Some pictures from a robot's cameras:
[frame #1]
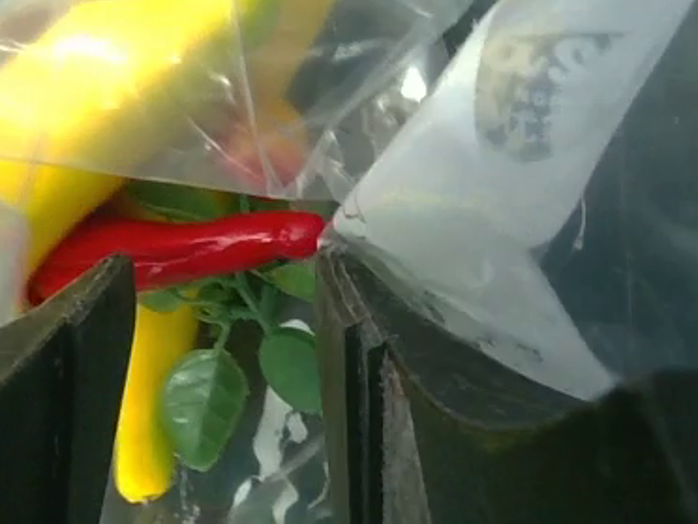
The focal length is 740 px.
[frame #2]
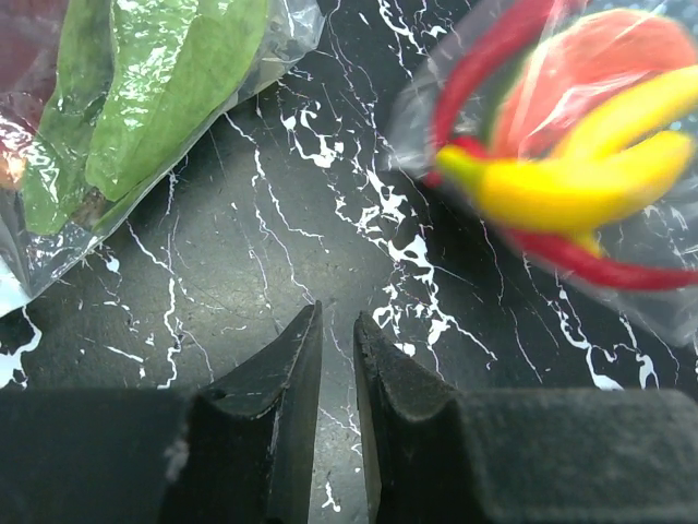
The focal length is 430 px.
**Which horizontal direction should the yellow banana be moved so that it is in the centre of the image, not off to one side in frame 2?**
Left.

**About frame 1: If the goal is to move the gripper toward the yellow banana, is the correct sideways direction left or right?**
Left.

